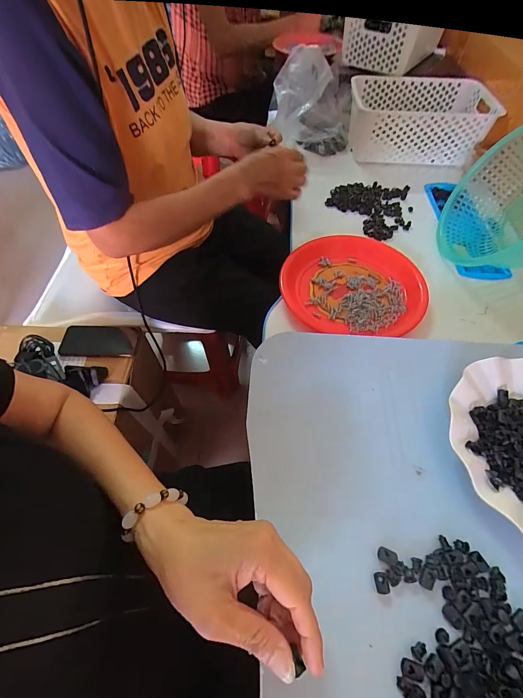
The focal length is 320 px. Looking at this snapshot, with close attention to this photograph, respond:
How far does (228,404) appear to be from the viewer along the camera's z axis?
1.052 meters

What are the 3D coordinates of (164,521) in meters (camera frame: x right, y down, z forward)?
(-0.076, 0.135, 0.246)

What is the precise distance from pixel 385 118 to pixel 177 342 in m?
0.925

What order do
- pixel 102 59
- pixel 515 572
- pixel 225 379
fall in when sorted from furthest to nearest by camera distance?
pixel 225 379 > pixel 102 59 > pixel 515 572

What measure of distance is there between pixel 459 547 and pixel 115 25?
793 millimetres

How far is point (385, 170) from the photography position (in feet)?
2.390

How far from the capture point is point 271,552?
21.8 centimetres

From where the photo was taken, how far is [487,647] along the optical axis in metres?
0.243

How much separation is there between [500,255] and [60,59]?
0.646m

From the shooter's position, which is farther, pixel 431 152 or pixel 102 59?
pixel 431 152

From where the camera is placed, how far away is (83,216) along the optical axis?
459 millimetres

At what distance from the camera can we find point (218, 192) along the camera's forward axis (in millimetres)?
491

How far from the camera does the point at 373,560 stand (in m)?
0.277

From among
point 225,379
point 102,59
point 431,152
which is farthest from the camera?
point 225,379

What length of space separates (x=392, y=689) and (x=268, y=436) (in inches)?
8.37

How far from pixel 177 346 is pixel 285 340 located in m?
0.902

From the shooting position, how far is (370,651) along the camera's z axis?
9.76 inches

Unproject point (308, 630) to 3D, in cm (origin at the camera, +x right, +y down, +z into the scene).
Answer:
(3.1, 18.4, 20.6)

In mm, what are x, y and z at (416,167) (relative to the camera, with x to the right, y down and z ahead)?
(352, -413, 718)

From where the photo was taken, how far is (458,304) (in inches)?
19.91

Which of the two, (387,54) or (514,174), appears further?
(387,54)

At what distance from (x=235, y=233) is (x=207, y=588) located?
743 mm

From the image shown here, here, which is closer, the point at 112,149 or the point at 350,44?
the point at 112,149
